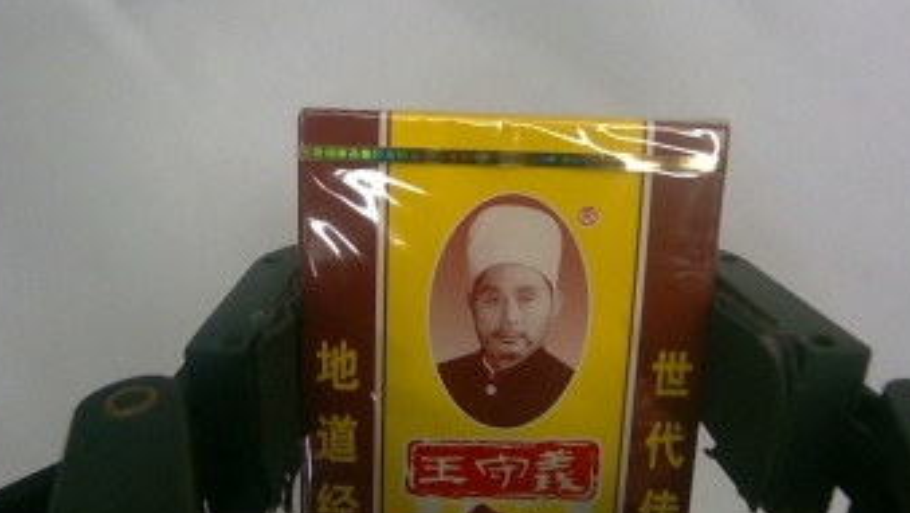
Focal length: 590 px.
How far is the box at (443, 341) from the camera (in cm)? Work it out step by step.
True span ≈ 5.6 cm
Endpoints: (301, 341), (701, 341)
Span in the image = 701 − 301 = 400 px
Distance from the camera = focal length × true span ÷ span in the image = 590 × 5.6 ÷ 400 = 8.3 cm
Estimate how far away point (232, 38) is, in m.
0.185
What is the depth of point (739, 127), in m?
0.178
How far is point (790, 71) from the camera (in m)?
0.183
